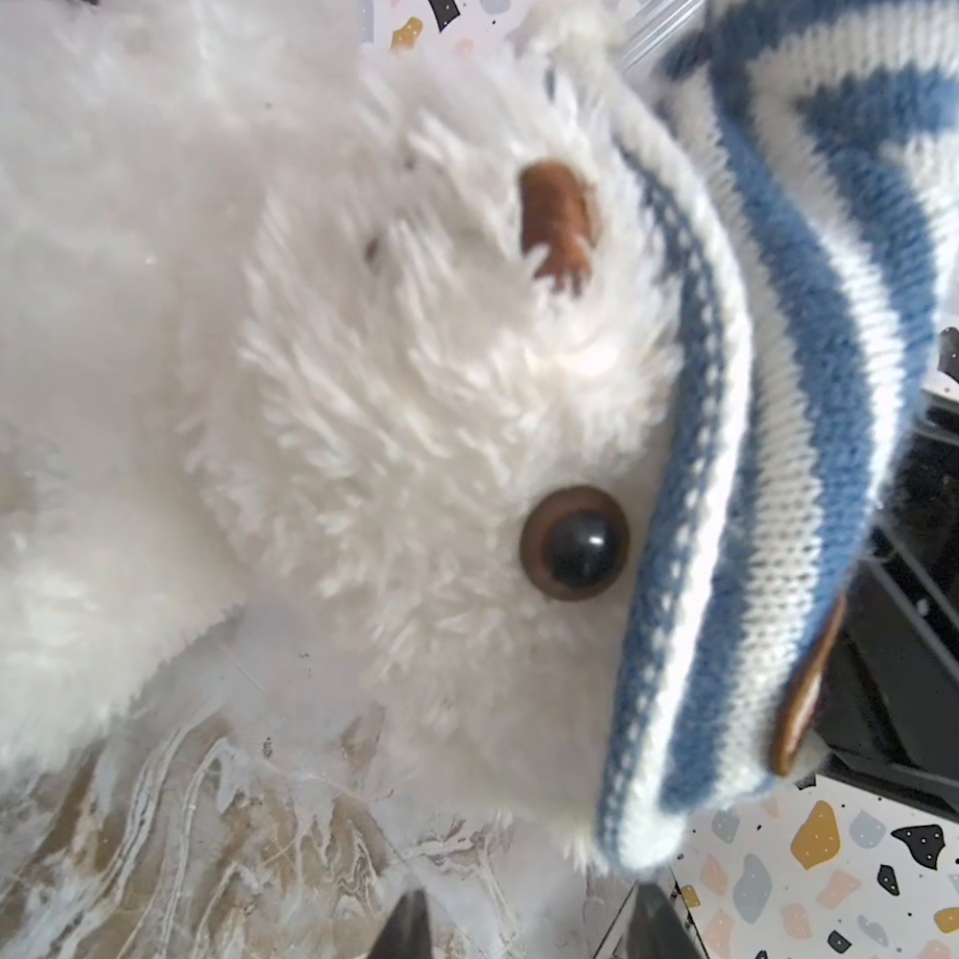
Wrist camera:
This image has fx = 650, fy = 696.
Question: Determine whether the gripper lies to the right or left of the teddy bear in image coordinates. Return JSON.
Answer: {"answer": "right"}

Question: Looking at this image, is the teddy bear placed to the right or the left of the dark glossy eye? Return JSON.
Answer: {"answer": "left"}

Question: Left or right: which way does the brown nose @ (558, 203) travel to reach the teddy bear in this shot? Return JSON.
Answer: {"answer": "left"}

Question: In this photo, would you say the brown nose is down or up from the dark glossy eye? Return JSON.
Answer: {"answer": "up"}

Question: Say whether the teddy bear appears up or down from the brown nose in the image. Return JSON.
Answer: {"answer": "down"}

